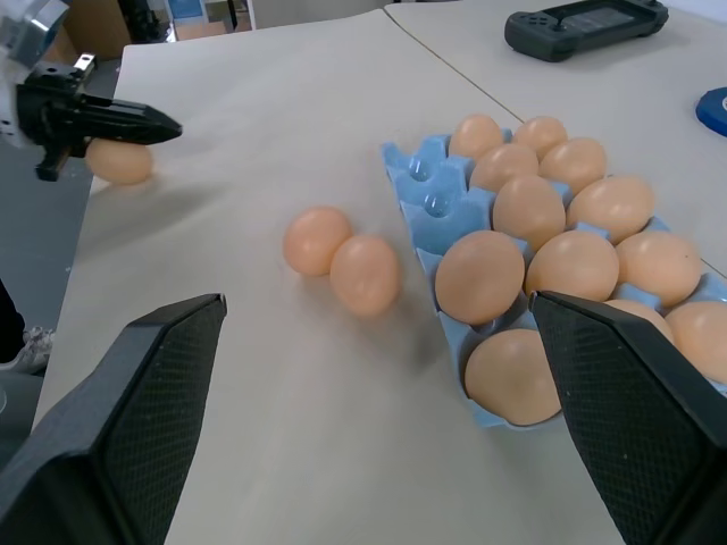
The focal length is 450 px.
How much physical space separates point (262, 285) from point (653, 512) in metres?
0.24

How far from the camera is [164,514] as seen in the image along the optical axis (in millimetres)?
70

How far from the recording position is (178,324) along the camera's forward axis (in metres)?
0.08

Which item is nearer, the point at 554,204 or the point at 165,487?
the point at 165,487

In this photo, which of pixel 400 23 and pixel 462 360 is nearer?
pixel 462 360

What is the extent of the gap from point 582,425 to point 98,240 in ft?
1.11

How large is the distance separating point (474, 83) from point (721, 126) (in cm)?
22.8

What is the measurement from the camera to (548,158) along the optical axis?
27.7cm

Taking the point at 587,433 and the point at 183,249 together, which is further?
the point at 183,249

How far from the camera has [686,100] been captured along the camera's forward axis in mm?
428

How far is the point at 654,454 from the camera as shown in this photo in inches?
2.49

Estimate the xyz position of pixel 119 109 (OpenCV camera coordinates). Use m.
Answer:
(-0.173, -0.121, 0.327)

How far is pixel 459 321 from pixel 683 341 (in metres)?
0.10

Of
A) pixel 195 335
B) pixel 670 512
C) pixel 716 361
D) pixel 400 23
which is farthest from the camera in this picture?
pixel 400 23

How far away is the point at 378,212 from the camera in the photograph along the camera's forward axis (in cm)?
32.9

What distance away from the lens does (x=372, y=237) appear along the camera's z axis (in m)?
0.24

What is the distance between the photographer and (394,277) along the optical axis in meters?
0.23

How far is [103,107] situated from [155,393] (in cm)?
33.2

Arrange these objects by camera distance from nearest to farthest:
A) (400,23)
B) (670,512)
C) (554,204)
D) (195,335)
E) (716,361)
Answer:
(670,512), (195,335), (716,361), (554,204), (400,23)

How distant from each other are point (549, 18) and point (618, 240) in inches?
16.77

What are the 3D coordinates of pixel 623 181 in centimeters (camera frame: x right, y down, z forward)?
(14.4, -5.1, 24.0)

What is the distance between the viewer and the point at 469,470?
0.19 meters

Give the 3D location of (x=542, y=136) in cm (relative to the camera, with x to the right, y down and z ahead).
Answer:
(12.1, -9.0, 29.0)
